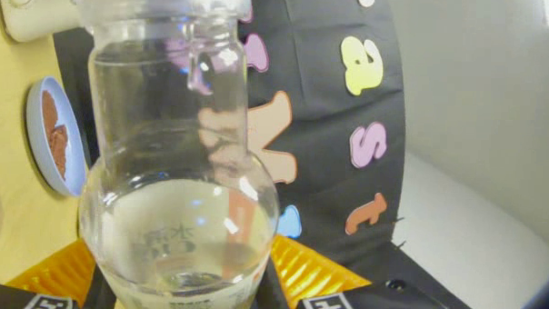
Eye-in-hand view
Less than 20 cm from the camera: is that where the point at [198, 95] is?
yes
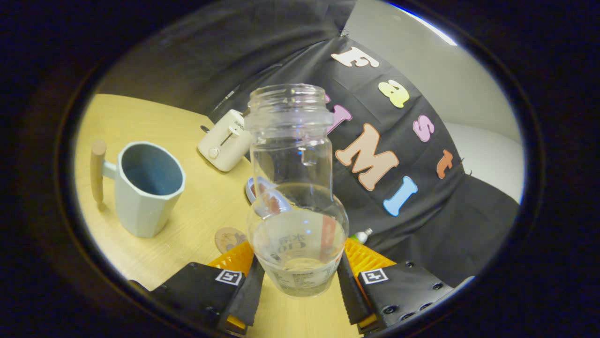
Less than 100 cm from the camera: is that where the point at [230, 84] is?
yes
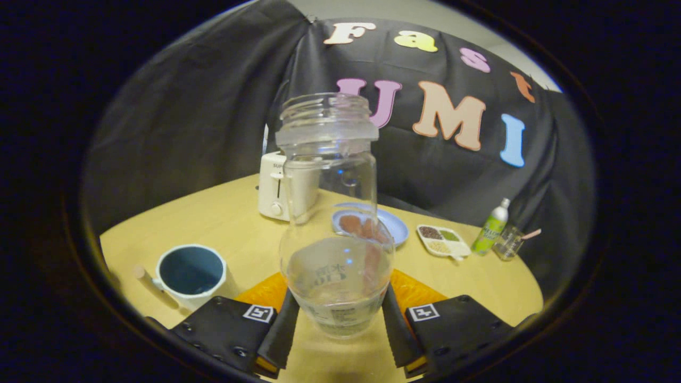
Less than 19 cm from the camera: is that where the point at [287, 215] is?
no
